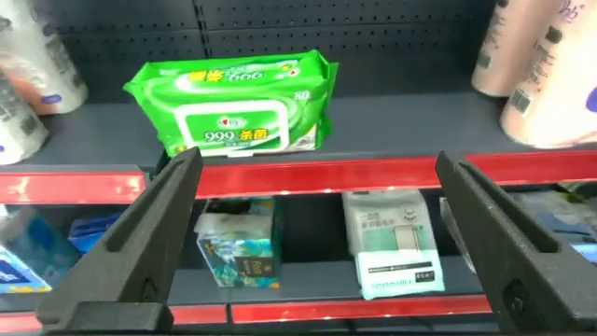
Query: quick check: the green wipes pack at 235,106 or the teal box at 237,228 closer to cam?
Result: The green wipes pack.
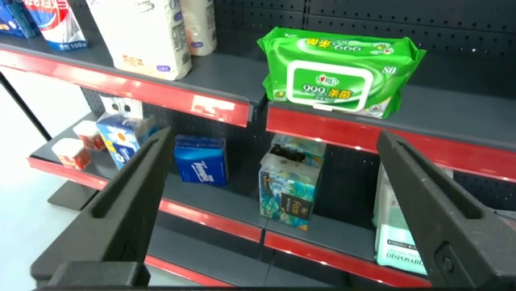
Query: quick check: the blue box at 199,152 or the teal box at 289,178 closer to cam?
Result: The teal box.
